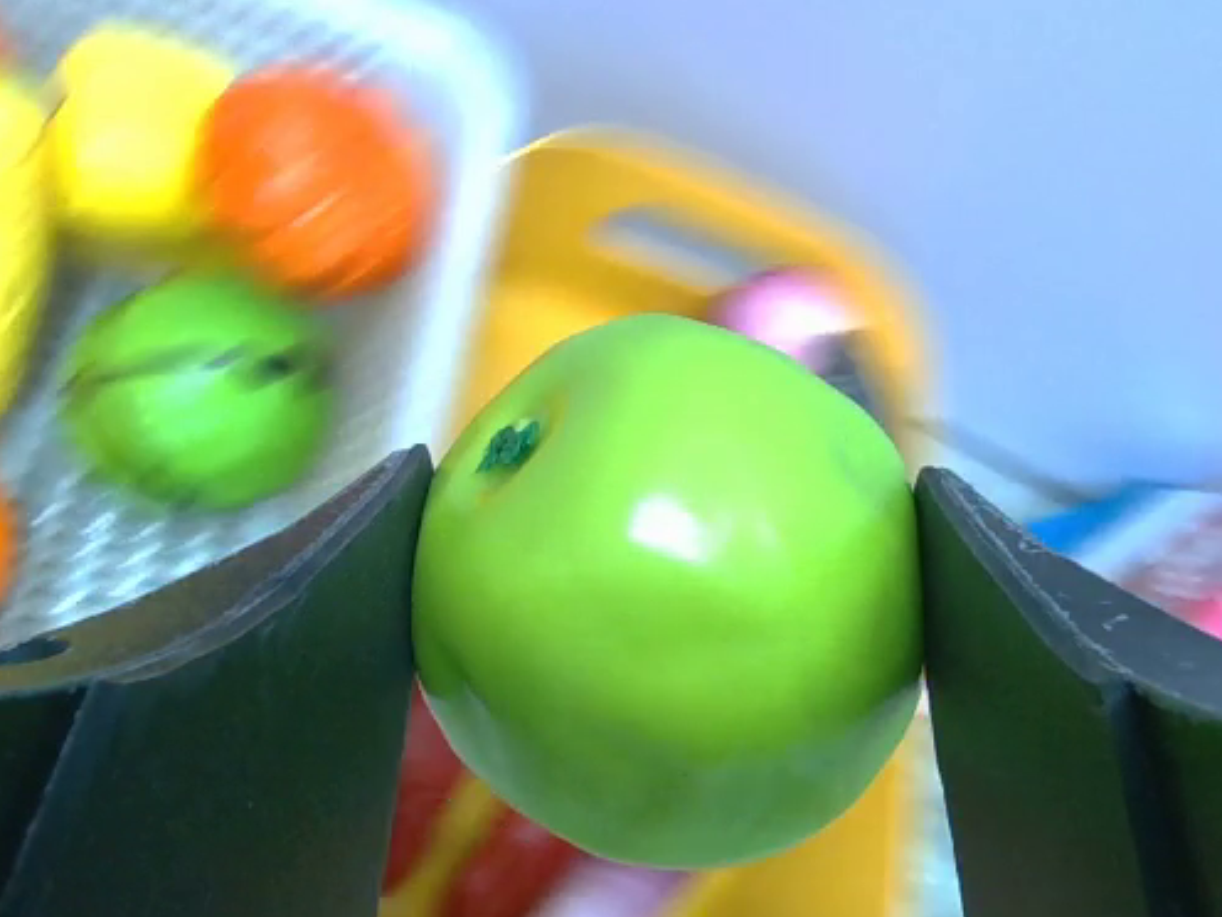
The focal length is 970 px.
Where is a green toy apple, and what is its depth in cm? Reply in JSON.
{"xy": [668, 568], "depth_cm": 10.8}
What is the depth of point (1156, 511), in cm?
55.7
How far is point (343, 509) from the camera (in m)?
0.116
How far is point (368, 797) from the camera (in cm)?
10.6
